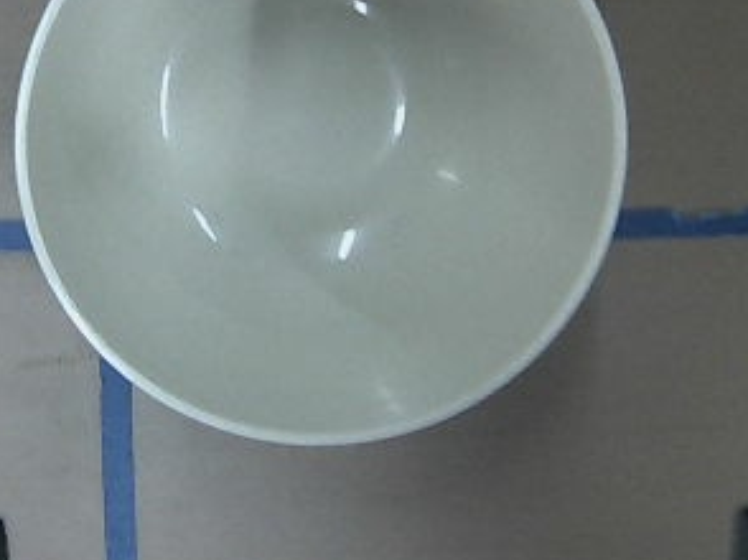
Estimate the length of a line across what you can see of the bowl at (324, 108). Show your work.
Physical size: about 15.0 cm
Edges: (16, 142), (624, 142)
Size in pixels = 624 - 16 = 608 px
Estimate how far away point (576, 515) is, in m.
0.39
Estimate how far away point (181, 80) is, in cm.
34.7
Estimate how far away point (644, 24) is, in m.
0.36
